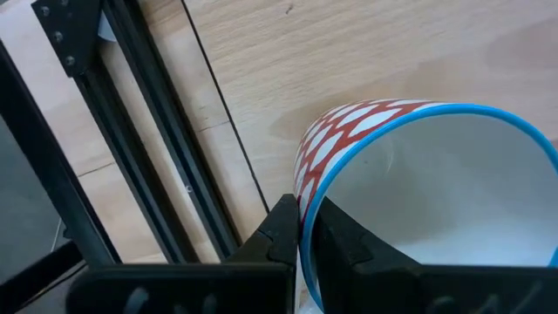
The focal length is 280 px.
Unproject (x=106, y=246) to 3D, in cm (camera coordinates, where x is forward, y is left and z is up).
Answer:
(28.8, 17.9, -8.9)

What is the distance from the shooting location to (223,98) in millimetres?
197

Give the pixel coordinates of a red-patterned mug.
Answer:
[418, 192]

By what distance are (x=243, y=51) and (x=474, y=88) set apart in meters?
0.145

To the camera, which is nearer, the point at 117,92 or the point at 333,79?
the point at 333,79

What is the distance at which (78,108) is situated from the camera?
251 mm

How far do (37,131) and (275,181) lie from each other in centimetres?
24.3

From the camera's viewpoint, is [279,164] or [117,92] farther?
[117,92]

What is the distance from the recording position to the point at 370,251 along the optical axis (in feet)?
0.211

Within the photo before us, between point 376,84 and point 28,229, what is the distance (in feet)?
5.916

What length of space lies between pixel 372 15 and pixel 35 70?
28.7 cm

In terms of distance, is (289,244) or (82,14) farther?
(82,14)

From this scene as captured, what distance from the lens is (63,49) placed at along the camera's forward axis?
228 mm

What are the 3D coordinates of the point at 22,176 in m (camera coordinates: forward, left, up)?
(1.276, 1.182, -0.078)

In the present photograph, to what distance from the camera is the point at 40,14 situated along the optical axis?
0.222m

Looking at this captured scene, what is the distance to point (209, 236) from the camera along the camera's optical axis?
0.263m

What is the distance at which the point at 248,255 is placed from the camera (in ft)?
0.204

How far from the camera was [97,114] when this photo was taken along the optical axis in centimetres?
24.2
